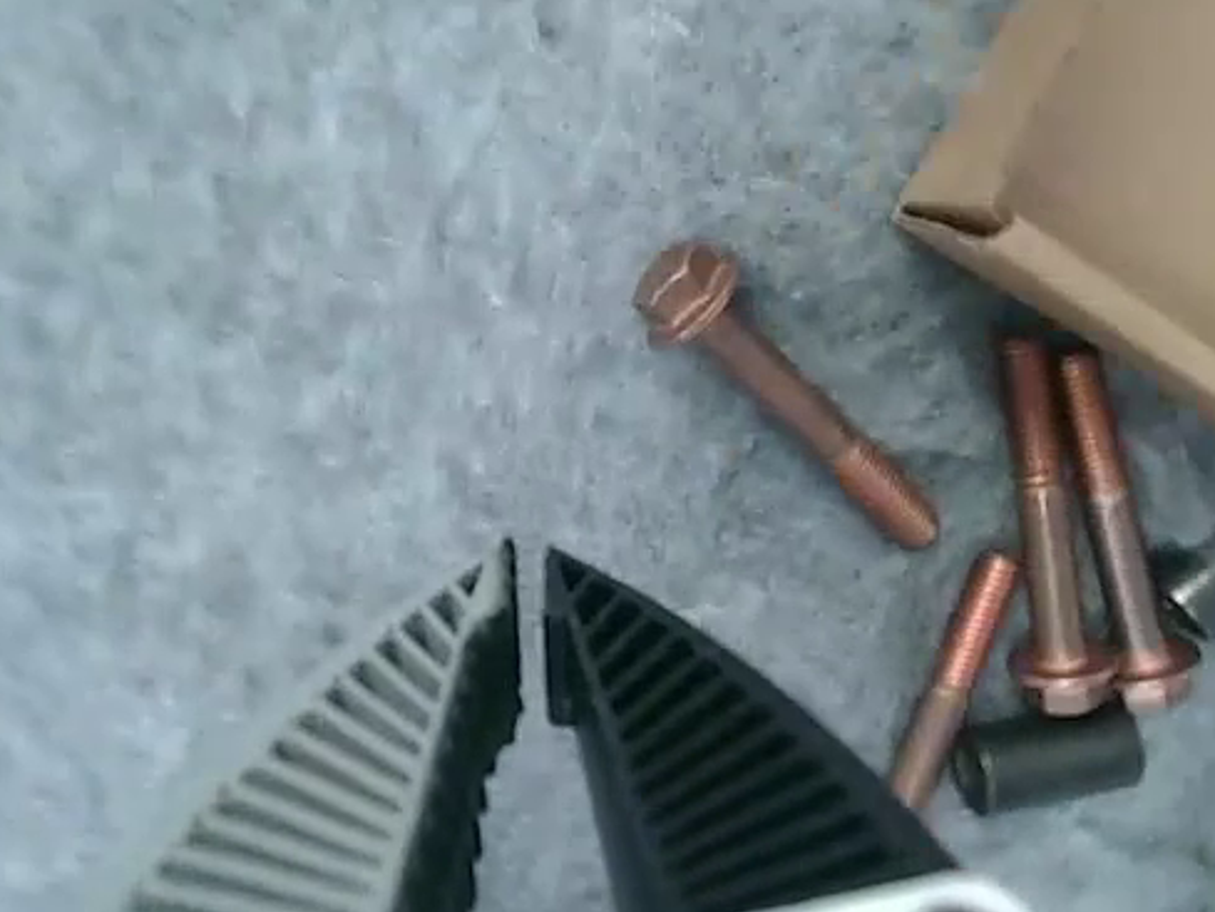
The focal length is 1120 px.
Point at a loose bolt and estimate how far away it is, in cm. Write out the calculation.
Position in the image: (786, 391)
Opposite edges: (657, 254), (882, 532)
Size in the image = sqrt((882 - 657)^2 + (532 - 254)^2) = 358 px
True size: about 6.4 cm
Distance from the camera = focal length * true size / size in the image = 1120 * 6.4 / 358 = 20.0 cm
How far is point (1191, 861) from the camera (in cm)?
22.6
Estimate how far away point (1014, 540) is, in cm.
20.9
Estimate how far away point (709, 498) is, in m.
0.200
